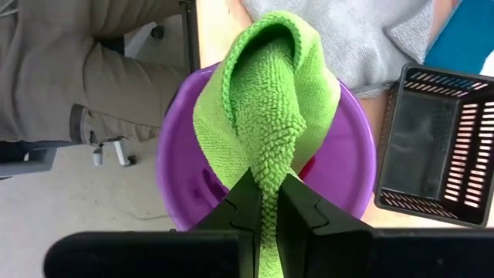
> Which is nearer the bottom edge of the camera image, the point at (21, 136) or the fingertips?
the fingertips
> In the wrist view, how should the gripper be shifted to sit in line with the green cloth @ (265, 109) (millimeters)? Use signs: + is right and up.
-4, 33
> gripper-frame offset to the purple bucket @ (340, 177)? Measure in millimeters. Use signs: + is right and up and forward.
66, -46, 85
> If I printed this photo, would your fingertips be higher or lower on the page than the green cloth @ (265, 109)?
lower
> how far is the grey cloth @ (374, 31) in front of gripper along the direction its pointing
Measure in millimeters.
242
